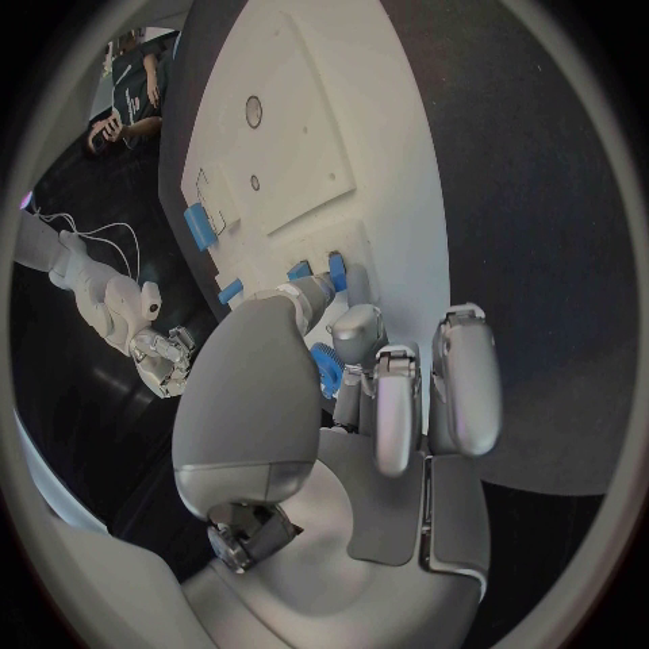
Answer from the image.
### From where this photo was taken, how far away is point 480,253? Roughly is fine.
8 cm

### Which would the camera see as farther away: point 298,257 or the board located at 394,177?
point 298,257

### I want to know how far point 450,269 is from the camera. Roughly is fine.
10 cm

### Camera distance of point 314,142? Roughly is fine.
10 cm

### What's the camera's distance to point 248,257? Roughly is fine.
23 cm

